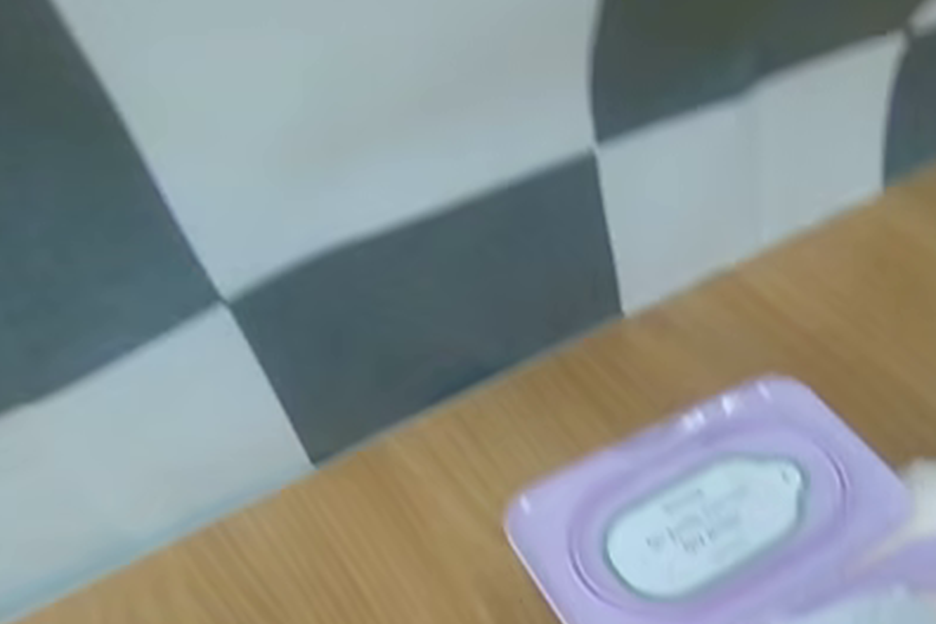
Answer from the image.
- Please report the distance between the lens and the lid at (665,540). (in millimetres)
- 269 millimetres.
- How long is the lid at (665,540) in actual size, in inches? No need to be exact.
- 4 inches.
